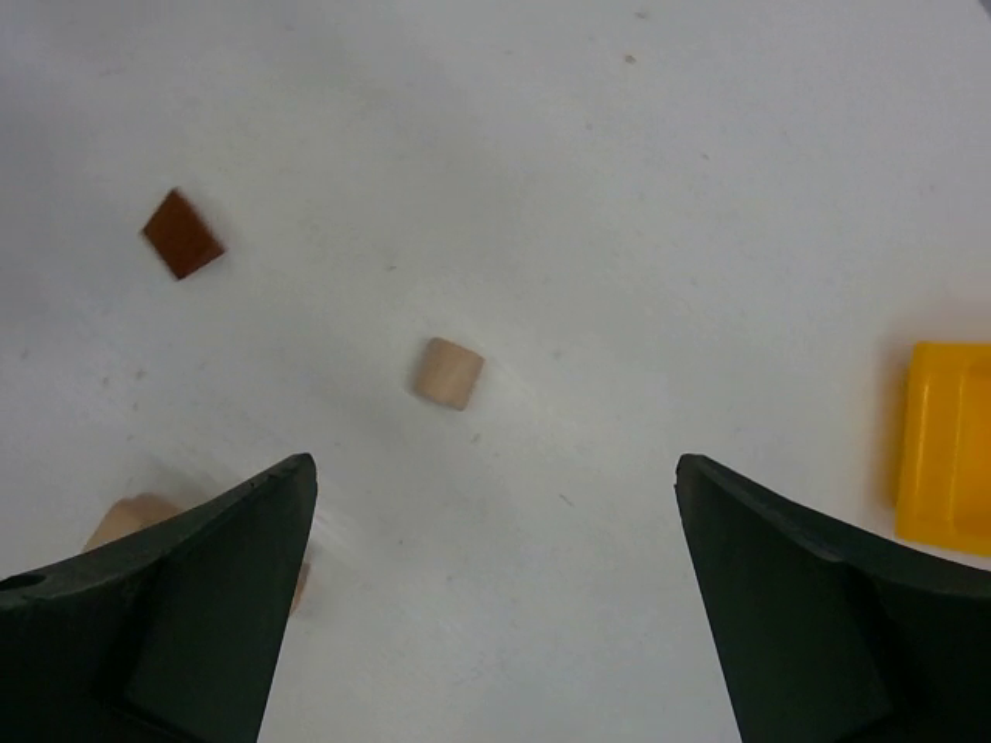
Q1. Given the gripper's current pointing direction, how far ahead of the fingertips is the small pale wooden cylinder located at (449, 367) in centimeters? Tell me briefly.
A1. About 11.6 cm.

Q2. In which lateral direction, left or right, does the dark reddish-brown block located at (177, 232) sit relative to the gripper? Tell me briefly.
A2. Left, that's it.

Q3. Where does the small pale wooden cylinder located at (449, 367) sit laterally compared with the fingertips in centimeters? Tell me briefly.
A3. Roughly 2.7 cm left for the small pale wooden cylinder located at (449, 367).

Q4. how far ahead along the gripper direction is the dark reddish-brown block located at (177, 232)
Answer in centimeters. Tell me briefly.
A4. 15.5 cm ahead.

